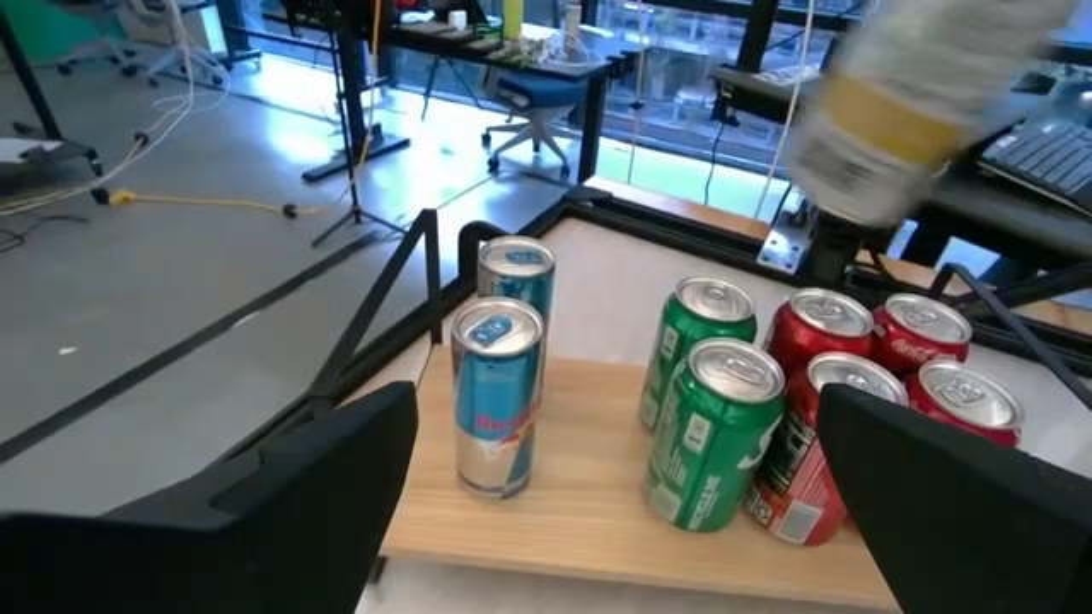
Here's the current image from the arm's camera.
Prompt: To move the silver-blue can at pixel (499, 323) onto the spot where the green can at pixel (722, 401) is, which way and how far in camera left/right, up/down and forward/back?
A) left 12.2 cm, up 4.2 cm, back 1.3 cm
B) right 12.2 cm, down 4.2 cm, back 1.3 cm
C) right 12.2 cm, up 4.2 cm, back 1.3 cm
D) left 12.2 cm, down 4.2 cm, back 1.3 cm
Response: B)

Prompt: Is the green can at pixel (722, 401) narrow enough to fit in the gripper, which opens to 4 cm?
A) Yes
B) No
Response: B)

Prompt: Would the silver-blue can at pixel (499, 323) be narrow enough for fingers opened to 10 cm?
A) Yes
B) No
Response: A)

